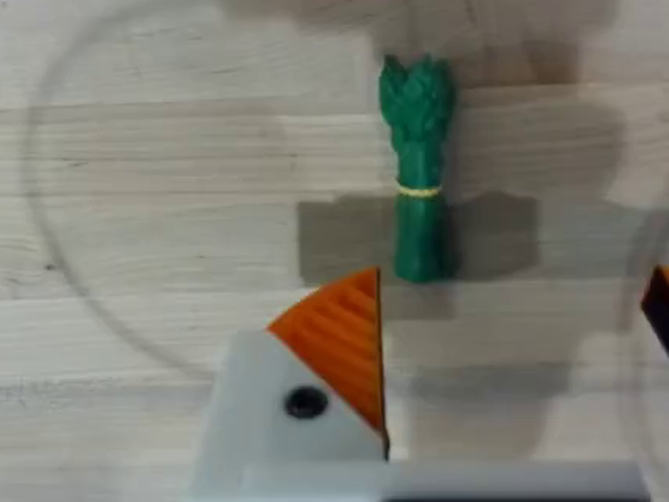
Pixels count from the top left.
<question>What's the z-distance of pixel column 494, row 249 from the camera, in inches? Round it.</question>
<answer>11</answer>
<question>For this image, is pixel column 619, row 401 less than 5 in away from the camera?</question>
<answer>No.</answer>
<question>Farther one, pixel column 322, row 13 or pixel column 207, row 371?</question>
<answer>pixel column 207, row 371</answer>
